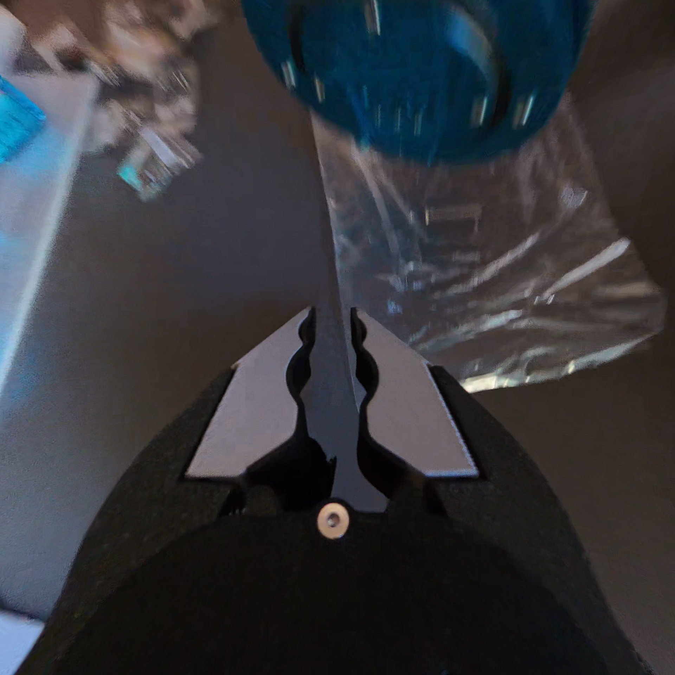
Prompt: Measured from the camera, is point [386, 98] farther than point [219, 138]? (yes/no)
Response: No.

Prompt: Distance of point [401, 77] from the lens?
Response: Approximately 10.8 cm.

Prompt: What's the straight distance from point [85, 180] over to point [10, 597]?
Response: Approximately 29.2 cm.

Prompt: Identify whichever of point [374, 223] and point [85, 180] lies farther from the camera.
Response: Point [85, 180].

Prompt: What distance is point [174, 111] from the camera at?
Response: Approximately 22.7 cm.

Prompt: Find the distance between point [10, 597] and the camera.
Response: Approximately 17.6 cm.

